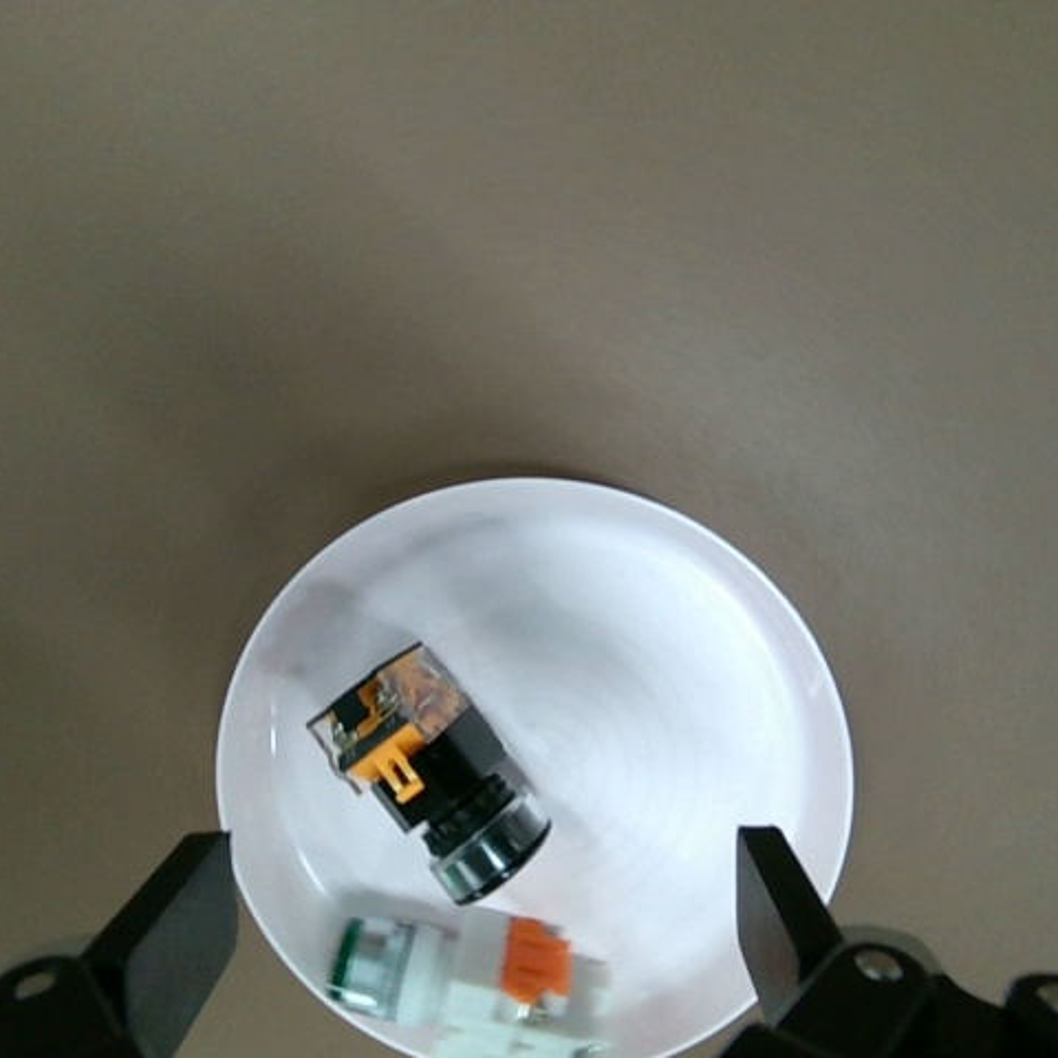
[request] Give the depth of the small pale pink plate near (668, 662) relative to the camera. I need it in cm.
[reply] Looking through the camera, the small pale pink plate near (668, 662) is about 25.3 centimetres away.
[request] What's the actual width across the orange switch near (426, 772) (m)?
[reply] Measured across, the orange switch near (426, 772) comes to 0.037 metres.
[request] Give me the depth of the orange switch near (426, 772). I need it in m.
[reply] The orange switch near (426, 772) lies at roughly 0.226 metres from the camera.
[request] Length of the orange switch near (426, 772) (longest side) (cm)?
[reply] End to end, the orange switch near (426, 772) spans about 6.5 centimetres.
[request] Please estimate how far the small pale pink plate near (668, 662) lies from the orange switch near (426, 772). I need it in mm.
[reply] distance from the small pale pink plate near (668, 662) to the orange switch near (426, 772) is roughly 78 millimetres
